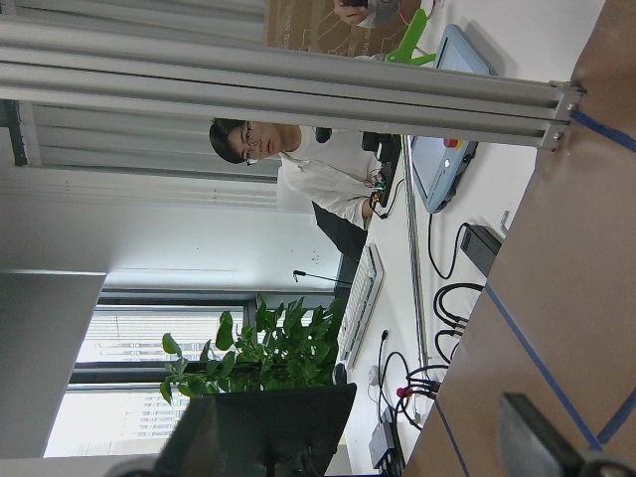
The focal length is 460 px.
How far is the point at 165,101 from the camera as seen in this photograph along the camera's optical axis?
15.85 inches

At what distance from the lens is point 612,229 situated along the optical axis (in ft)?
1.388

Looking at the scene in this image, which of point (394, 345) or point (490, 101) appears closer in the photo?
point (490, 101)

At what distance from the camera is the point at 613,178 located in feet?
1.390

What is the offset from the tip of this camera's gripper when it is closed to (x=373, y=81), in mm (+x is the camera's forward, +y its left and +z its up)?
(258, -36, 199)

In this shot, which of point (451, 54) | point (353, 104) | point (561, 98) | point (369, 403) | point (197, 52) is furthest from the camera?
point (369, 403)

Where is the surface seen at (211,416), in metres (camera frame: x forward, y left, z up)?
(0.137, 0.032, -0.053)

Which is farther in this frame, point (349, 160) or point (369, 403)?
point (349, 160)

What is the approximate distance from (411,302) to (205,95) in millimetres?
761

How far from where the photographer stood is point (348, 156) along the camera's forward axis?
1.628 metres

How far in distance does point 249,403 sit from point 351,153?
967 mm

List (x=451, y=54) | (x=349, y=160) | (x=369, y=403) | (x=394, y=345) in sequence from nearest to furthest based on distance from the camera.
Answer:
(x=451, y=54) → (x=394, y=345) → (x=369, y=403) → (x=349, y=160)

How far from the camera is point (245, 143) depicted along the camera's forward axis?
5.212 feet

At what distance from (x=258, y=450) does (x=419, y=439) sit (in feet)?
1.357

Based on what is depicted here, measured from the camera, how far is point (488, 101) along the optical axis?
447mm

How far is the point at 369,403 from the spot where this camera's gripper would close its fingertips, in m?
1.226

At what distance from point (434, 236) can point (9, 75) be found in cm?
76.1

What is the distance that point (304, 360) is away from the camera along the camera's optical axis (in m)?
2.990

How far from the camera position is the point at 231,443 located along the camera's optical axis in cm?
101.0

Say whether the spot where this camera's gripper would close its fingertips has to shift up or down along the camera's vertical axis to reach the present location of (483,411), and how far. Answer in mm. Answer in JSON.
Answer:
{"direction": "down", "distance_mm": 174}

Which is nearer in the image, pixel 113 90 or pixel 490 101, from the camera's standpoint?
pixel 113 90

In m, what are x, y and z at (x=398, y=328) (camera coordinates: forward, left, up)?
(1.117, -0.190, -0.217)

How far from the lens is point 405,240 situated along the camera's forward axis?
1094mm

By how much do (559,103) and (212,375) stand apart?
282.8 cm

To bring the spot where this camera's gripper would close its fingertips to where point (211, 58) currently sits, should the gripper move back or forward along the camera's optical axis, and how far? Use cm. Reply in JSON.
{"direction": "forward", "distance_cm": 23.0}

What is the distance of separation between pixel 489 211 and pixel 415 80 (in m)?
0.393

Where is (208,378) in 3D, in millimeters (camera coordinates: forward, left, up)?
(2929, 709, -884)
